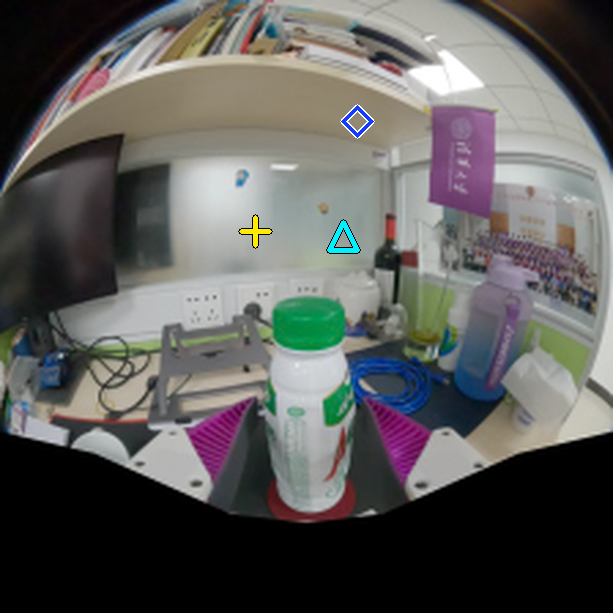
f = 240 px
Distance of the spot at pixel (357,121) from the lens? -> About 366 mm
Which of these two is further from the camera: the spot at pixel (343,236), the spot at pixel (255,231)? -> The spot at pixel (343,236)
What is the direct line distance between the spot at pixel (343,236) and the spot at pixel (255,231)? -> About 218 mm
